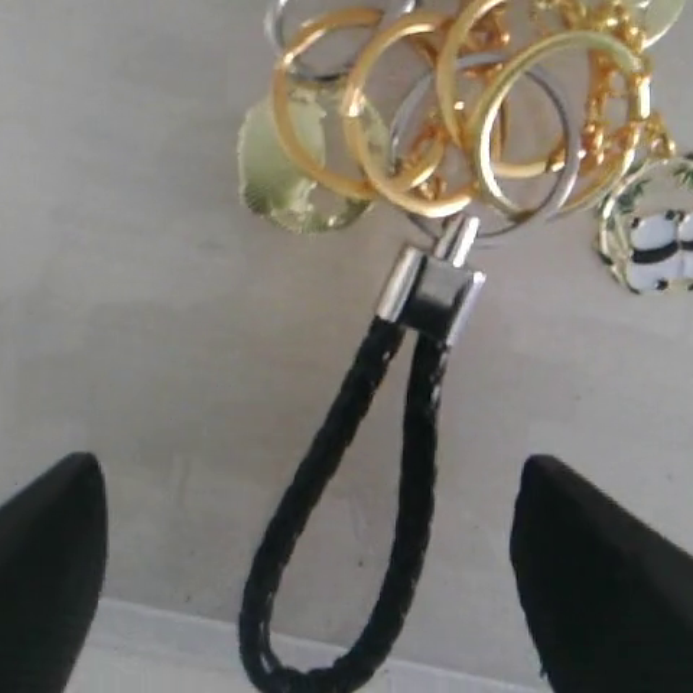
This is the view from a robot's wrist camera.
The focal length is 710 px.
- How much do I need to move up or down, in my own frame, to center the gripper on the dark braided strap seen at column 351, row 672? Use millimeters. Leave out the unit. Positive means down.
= 51
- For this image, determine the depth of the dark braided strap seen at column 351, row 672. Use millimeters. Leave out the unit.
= 151
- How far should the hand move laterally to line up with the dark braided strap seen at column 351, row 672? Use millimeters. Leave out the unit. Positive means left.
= -8
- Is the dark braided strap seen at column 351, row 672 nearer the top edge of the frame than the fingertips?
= no
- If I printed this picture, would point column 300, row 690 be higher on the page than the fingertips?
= no
